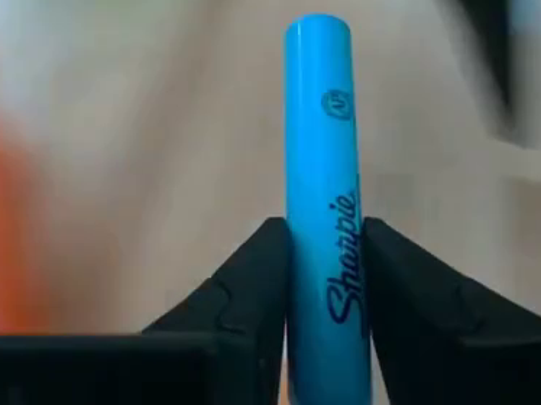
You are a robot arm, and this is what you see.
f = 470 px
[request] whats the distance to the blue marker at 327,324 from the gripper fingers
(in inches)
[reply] 1.0 in
